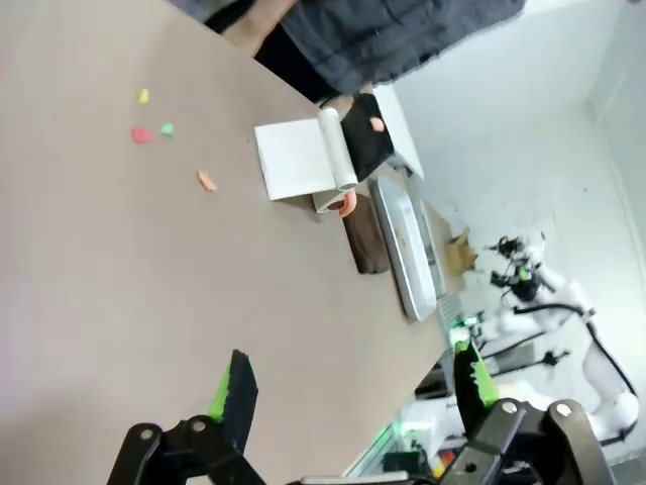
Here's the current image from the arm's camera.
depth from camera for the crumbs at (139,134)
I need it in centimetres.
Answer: About 27.2 cm.
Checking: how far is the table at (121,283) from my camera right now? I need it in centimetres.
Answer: About 22.7 cm.
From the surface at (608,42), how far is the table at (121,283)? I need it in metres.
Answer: About 3.595 m.
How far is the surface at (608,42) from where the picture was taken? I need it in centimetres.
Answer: About 201.6 cm.
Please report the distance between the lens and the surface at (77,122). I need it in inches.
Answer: About 8.4 in.
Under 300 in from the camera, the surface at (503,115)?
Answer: Yes.
